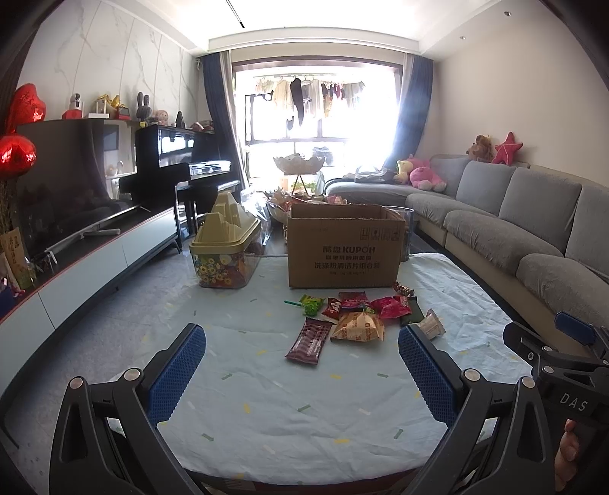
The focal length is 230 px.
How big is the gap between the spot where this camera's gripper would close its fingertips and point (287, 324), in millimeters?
261

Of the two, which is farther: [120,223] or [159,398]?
[120,223]

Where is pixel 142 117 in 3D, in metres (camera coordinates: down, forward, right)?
(-1.193, 1.356, -1.332)

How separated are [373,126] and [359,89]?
66.4cm

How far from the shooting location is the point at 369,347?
12.77 inches

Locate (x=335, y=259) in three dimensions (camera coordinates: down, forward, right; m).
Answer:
(0.001, 0.454, 0.067)

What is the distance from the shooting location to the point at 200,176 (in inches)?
68.19

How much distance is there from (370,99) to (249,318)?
385.3 cm

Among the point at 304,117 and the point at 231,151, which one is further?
the point at 304,117

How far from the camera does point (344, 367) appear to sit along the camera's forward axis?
29.1cm

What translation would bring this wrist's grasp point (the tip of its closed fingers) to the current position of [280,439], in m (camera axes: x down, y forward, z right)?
(0.156, 0.062, -0.022)

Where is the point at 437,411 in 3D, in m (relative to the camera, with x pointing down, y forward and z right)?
(0.055, 0.061, 0.049)

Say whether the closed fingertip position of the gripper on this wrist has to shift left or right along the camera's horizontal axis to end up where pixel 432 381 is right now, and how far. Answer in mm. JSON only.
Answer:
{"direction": "right", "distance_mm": 49}

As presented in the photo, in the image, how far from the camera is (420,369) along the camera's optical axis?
0.08m

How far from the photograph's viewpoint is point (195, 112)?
8.027 feet

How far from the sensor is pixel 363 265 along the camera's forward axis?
45.9 centimetres

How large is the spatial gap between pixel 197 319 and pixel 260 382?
0.18 metres

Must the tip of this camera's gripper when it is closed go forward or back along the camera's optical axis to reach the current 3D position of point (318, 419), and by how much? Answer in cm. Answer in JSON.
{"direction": "forward", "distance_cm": 8.7}

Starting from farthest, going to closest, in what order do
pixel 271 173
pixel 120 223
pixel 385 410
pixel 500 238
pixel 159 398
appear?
pixel 271 173 > pixel 120 223 > pixel 500 238 > pixel 385 410 > pixel 159 398

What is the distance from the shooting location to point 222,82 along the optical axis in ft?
7.18

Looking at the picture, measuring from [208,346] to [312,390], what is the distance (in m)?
0.17

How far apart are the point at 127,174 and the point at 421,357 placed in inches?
89.27

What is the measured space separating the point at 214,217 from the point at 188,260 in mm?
1384

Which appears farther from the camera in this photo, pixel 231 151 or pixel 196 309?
pixel 231 151

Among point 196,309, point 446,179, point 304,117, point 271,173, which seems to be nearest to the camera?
point 196,309

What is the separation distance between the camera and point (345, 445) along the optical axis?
0.603ft

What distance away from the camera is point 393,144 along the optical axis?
8.339 ft
